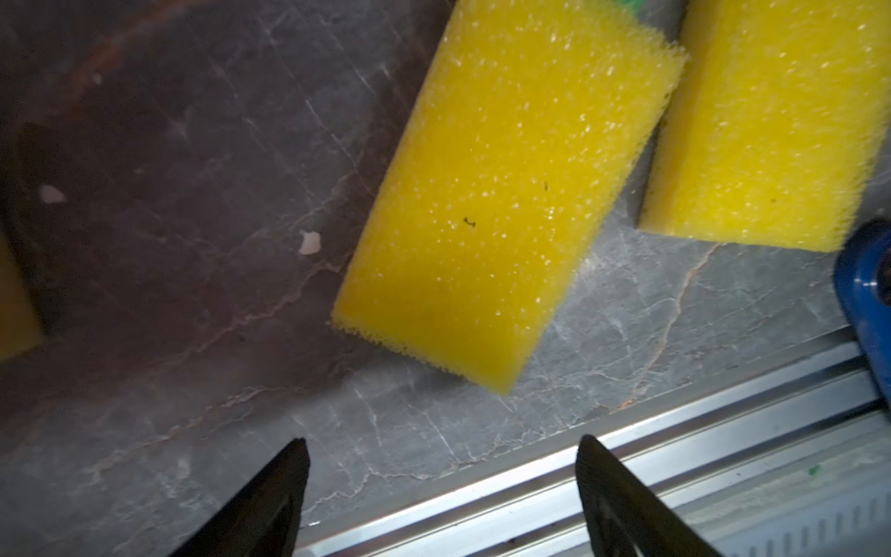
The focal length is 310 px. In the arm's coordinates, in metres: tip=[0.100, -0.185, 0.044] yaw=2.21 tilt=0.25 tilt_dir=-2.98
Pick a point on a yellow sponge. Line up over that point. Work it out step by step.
Yellow sponge: at (552, 80)
Spot straight below the gripper: (427, 382)
Error right in the picture ≈ 0.036 m
Error up in the picture ≈ 0.102 m
Picture right, in the arm's axes = (cos(yaw), sin(yaw)) = (cos(2.21), sin(2.21)) = (-0.597, 0.803)
Picture up, in the arm's axes = (-sin(yaw), cos(yaw)) = (-0.803, -0.597)
Move = error right * picture right + error up * picture up = 0.036 * (-0.597, 0.803) + 0.102 * (-0.803, -0.597) = (-0.103, -0.032) m
New position = tip + move = (0.100, -0.185) + (-0.103, -0.032) = (-0.003, -0.217) m
Length of the move = sqrt((-0.103)^2 + (-0.032)^2) = 0.108 m
Lined up before the move (within 0.02 m)? 0.108 >= 0.02, so no
